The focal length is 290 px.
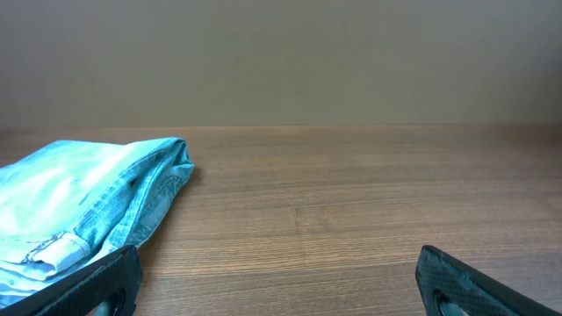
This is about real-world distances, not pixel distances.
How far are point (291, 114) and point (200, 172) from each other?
25.3cm

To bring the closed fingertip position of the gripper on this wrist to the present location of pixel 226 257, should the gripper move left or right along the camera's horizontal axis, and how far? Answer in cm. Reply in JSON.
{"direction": "left", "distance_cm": 6.0}

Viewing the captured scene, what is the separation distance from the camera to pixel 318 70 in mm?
575

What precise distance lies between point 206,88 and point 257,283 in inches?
16.20

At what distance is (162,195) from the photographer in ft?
1.17

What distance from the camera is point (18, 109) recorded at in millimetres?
553

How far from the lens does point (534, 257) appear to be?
32.8 centimetres

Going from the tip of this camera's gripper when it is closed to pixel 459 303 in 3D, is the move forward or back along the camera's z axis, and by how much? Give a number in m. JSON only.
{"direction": "back", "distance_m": 0.022}

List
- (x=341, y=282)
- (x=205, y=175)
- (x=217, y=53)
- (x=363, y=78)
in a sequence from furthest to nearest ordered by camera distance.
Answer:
(x=363, y=78) → (x=217, y=53) → (x=205, y=175) → (x=341, y=282)

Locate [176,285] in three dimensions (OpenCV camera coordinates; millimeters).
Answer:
(-104, 125, 278)

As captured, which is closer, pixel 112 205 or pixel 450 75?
pixel 112 205

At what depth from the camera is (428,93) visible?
2.064 feet

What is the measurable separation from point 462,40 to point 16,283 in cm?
75.8

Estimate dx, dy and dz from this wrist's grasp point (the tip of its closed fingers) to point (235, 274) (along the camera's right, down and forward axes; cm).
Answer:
(-4.6, 8.6, 19.8)

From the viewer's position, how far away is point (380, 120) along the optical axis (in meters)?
0.65

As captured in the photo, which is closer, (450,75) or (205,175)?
(205,175)

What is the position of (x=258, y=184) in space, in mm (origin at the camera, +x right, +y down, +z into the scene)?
(-35, 39, 434)

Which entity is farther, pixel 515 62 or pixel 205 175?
pixel 515 62

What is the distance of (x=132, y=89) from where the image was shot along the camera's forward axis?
0.56 meters

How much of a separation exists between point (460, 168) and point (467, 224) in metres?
0.16

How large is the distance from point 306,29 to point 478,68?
0.39 m

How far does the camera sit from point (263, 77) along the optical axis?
57.2cm

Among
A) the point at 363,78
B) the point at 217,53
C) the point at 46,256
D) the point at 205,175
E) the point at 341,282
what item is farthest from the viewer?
the point at 363,78

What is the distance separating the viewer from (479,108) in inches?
26.14

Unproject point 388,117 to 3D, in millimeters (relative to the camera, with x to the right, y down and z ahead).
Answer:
(244, -95, 651)

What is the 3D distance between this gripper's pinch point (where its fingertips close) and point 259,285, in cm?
21.0

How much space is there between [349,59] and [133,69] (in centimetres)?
41.9
